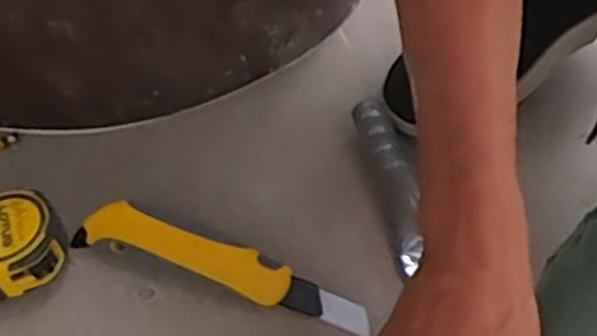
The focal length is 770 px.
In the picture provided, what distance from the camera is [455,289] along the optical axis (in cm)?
35.7

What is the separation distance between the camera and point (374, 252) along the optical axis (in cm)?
51.5

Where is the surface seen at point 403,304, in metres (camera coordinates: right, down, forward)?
(0.053, 0.069, 0.388)

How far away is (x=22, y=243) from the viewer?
47.8cm

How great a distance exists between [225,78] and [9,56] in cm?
15.8

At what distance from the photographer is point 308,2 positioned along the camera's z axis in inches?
23.47

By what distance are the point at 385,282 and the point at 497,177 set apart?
0.172 m

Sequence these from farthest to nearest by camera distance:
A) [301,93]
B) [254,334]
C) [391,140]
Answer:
[301,93] → [391,140] → [254,334]

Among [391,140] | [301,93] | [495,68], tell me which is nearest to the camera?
[495,68]

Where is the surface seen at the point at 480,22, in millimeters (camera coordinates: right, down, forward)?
(80, -64, 334)

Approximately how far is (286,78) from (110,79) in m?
0.148

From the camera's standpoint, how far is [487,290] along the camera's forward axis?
348 mm

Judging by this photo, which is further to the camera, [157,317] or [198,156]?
[198,156]

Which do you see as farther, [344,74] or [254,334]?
[344,74]

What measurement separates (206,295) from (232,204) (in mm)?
70

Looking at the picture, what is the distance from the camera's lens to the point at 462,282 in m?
0.355

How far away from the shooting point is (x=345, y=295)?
1.605ft

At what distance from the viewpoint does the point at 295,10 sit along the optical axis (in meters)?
0.590

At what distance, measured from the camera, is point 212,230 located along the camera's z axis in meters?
0.517

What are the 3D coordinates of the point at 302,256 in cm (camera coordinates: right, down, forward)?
(0.3, 5.8, 50.7)

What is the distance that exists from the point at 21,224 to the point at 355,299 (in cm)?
21.7

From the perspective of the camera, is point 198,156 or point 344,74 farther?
point 344,74

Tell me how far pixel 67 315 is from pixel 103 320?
24 millimetres
